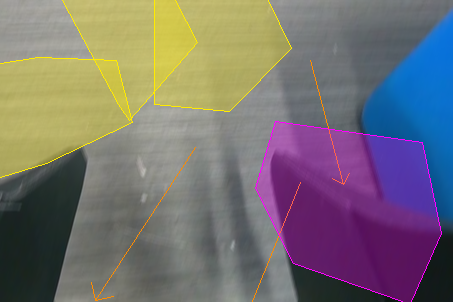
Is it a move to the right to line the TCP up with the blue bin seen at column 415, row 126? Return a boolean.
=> True
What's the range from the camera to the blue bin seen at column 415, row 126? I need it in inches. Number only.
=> 6
